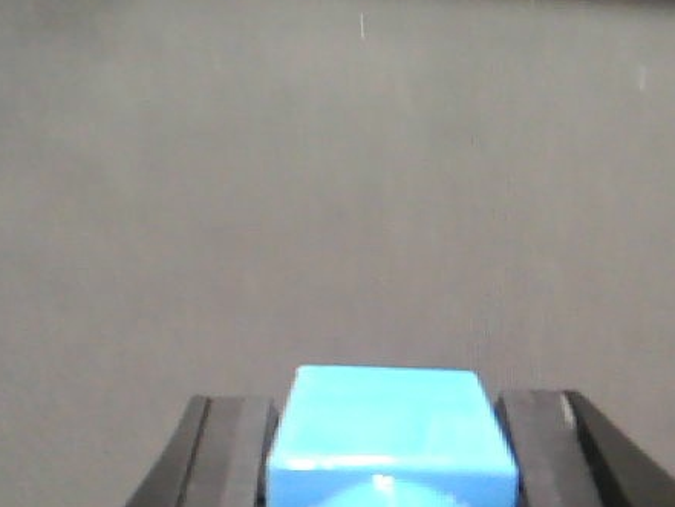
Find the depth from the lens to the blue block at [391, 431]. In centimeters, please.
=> 10.0 cm
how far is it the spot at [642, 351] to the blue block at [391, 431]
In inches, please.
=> 19.3 in
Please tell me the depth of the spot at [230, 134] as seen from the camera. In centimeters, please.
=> 72.5 cm
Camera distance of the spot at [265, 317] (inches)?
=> 22.2 in
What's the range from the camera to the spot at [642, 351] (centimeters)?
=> 53.8 cm
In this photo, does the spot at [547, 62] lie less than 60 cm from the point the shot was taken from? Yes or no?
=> No
